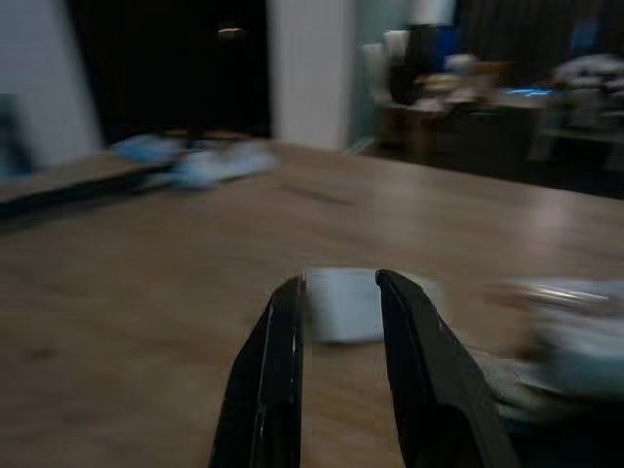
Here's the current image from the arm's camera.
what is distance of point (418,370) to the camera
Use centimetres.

about 7.1 centimetres

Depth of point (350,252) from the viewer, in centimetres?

about 35.2 centimetres

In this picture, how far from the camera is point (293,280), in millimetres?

about 108 millimetres

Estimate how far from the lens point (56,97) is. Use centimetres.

about 84.6 centimetres

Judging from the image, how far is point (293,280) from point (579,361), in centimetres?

about 18.8 centimetres

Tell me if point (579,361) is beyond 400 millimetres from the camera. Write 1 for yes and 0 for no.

0

